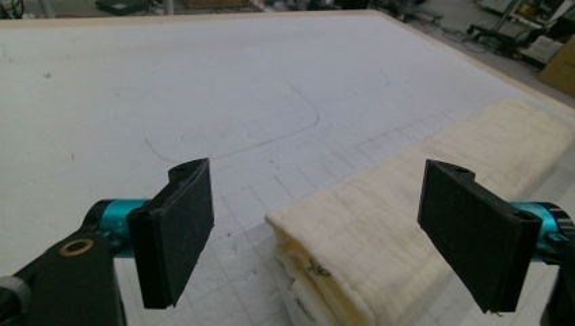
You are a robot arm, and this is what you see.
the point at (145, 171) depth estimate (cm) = 18
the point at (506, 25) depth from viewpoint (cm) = 345
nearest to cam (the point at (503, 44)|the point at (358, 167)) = point at (358, 167)
